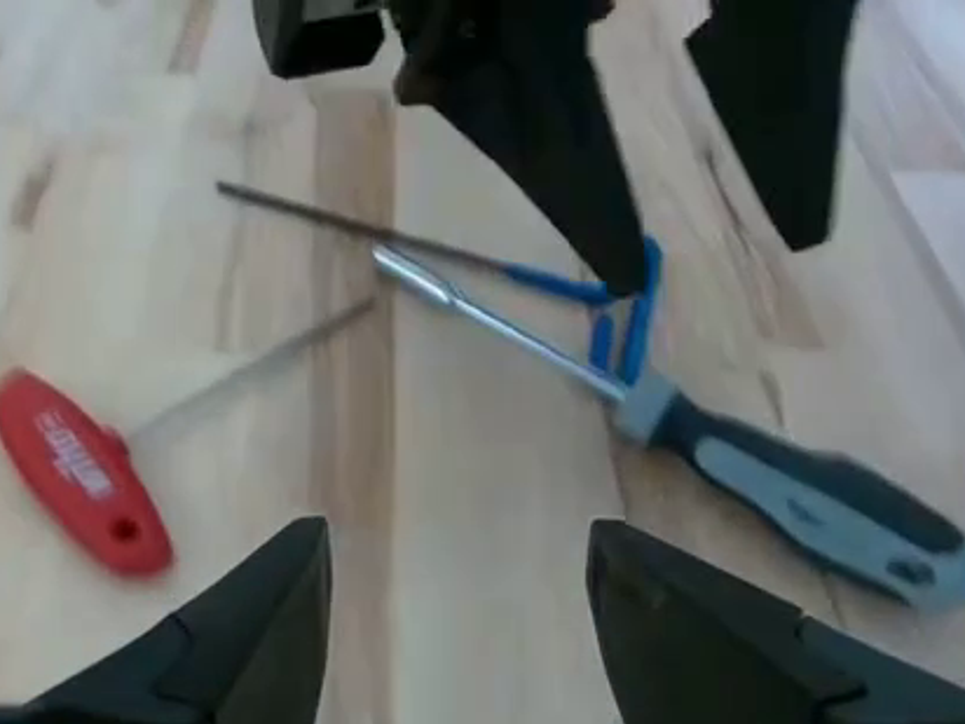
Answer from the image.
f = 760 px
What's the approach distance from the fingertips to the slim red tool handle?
The along-axis distance from the fingertips to the slim red tool handle works out to 9.3 cm.
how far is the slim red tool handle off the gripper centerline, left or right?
Relative to the jaws, the side-to-side position of the slim red tool handle is 9.8 cm to the left.
